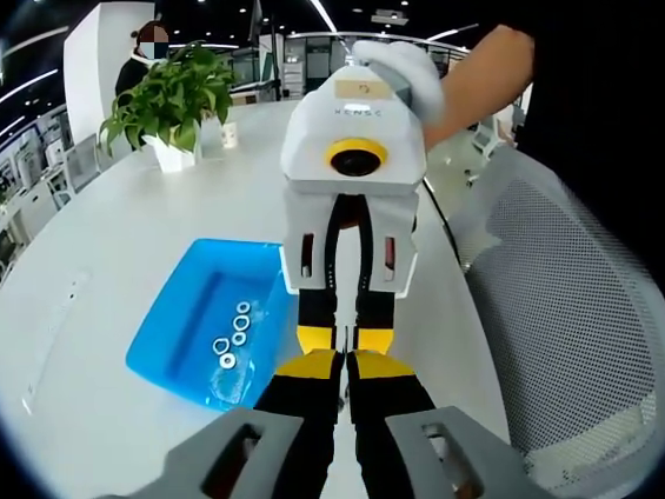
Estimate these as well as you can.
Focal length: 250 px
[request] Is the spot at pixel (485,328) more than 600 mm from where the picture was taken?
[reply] no
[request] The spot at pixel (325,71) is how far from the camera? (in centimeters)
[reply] It's roughly 481.4 cm from the lens.
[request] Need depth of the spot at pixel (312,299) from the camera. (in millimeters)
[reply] 142 mm.
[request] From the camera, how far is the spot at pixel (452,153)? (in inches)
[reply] Maybe 115.0 in.
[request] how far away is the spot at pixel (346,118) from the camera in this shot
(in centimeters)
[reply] 8.8 cm, roughly.
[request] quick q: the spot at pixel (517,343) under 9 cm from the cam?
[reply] no
